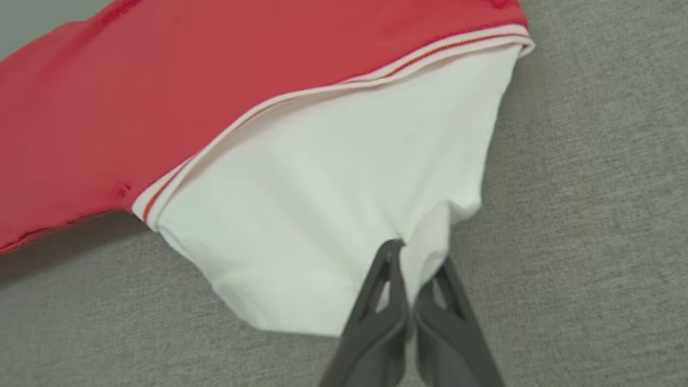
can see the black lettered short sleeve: No.
